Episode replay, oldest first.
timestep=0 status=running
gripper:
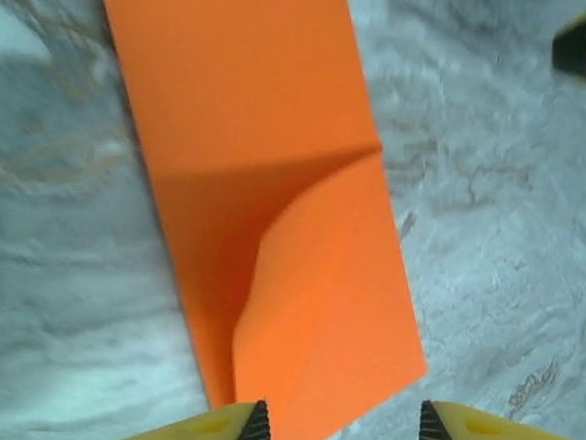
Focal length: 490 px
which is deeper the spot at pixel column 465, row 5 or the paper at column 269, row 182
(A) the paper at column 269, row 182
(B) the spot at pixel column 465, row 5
(B)
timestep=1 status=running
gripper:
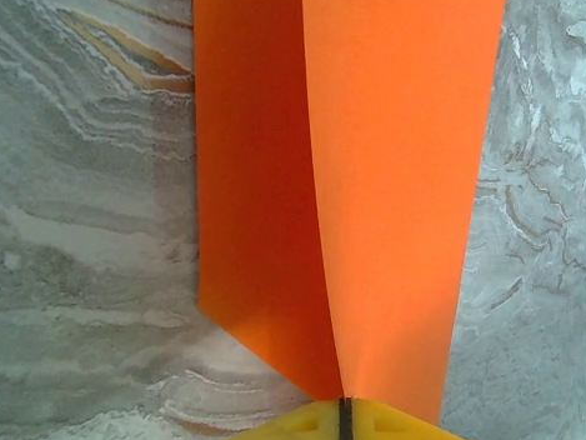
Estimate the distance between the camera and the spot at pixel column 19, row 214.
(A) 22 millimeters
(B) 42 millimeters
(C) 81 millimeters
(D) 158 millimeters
(C)
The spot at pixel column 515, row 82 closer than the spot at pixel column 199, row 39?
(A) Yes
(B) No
(B)
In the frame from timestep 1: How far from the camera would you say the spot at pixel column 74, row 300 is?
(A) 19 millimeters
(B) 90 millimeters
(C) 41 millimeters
(B)
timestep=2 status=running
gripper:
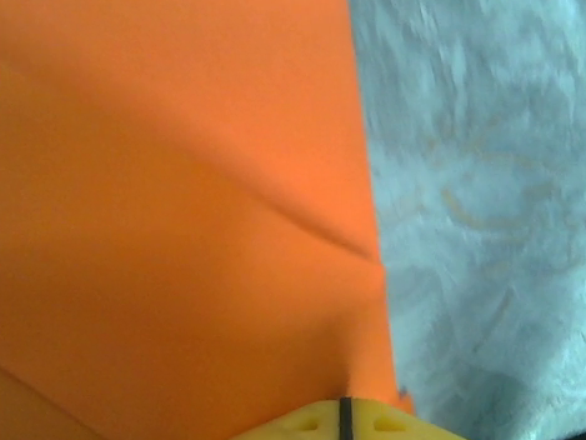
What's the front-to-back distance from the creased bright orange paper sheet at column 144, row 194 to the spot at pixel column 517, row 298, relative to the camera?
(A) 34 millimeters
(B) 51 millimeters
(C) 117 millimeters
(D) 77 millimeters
(D)
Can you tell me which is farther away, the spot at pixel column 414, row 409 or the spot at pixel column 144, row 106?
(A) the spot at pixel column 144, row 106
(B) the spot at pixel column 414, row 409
(B)
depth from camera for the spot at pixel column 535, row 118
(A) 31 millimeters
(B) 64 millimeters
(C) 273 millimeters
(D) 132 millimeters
(D)
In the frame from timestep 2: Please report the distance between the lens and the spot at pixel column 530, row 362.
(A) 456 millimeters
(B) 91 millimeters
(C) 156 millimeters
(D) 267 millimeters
(C)
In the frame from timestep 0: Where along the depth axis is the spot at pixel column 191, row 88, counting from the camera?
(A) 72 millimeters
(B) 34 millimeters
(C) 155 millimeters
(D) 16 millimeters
(C)
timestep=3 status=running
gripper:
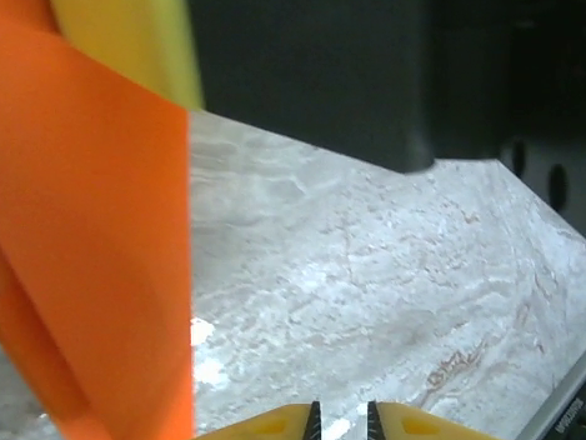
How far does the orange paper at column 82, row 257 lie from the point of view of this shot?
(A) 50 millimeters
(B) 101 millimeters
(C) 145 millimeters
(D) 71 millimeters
(B)
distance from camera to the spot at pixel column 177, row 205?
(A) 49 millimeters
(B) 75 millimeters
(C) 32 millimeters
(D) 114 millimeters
(D)
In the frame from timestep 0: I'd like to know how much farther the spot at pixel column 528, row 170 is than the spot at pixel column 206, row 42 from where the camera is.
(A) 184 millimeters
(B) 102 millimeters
(B)
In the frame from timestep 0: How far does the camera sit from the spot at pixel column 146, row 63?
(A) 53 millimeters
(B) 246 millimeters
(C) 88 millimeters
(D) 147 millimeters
(D)
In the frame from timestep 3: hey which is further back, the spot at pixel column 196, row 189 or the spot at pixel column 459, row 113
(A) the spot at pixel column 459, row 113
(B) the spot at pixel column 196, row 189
(B)
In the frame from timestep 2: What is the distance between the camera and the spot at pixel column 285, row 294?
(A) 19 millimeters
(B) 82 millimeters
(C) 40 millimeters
(B)
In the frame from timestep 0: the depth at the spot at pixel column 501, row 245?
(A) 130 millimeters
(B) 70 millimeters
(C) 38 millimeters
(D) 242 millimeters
(D)
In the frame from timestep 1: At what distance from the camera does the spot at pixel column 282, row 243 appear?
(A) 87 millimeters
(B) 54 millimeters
(A)
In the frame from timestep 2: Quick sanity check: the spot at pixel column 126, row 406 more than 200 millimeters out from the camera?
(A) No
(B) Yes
(A)
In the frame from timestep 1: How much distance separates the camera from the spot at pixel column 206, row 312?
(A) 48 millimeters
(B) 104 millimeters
(B)
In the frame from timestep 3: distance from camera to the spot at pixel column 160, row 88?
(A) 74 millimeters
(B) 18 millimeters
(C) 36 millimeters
(A)
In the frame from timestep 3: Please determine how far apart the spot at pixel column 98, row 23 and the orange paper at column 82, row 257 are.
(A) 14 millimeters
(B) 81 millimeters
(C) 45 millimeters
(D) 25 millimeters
(C)
